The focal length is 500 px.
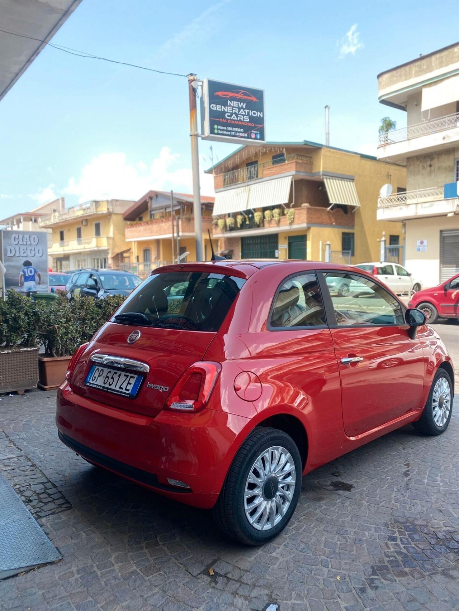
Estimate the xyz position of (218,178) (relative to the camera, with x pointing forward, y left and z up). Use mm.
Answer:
(37188, 793, 9548)

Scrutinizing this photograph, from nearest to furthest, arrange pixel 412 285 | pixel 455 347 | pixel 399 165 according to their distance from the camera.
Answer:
pixel 455 347 → pixel 412 285 → pixel 399 165

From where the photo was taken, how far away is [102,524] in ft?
10.3

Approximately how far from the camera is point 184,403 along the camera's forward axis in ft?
8.94

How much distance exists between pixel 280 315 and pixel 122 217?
154 ft

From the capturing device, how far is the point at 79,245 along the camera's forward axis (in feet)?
173

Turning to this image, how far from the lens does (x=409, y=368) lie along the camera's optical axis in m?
4.20

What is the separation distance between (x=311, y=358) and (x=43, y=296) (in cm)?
873

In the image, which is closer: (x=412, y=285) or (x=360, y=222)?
(x=412, y=285)

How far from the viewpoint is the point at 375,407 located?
3.82 m

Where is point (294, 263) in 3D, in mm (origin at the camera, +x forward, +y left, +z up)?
(3605, -476, 308)

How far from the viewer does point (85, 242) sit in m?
51.3

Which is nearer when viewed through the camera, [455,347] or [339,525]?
[339,525]

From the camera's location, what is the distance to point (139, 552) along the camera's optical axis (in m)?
2.83

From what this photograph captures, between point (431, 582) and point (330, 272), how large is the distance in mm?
2114

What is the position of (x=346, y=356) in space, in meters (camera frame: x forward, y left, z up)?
(3.53, -0.83, -0.36)

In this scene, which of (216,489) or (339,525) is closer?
(216,489)

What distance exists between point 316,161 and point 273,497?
30981 mm

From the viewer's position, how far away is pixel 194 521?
322 centimetres

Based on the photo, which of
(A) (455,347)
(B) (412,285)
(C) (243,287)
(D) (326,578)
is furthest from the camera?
(B) (412,285)

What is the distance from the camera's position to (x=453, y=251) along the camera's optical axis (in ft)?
82.7

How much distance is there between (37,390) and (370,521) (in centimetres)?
461

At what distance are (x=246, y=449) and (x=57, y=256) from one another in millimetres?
63220
